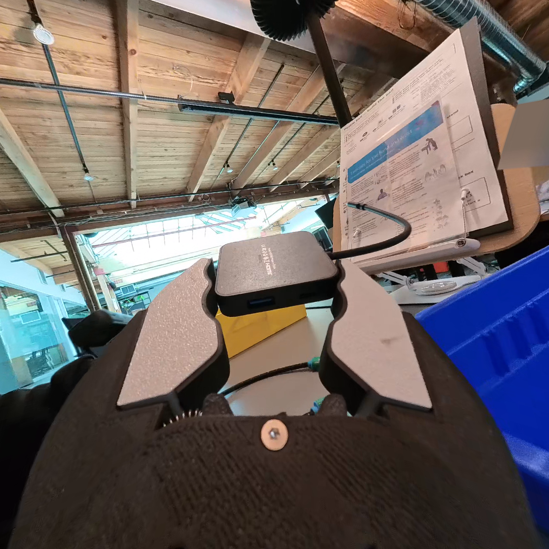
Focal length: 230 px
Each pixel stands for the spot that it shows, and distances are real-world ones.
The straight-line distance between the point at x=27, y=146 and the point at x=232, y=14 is 3.30 metres.
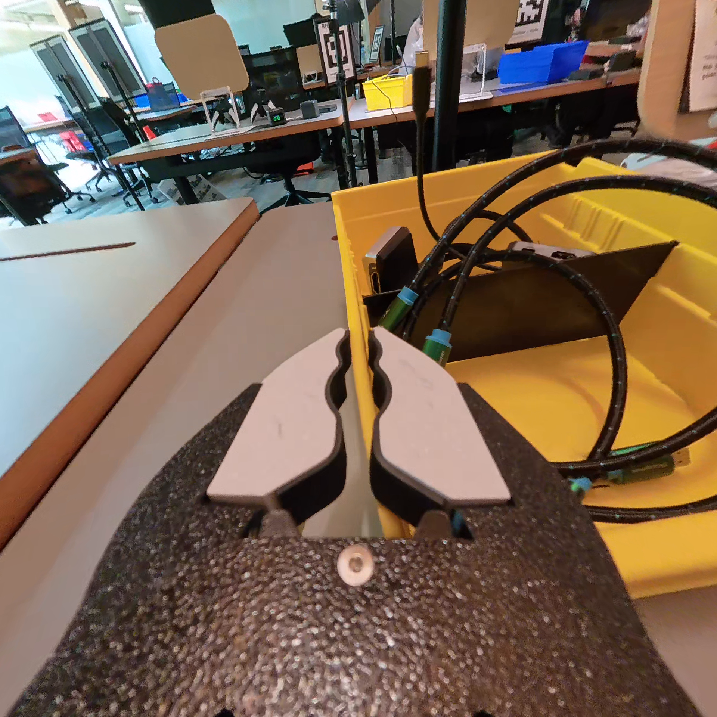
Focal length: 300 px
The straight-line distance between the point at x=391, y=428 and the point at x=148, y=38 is 6.55 metres.
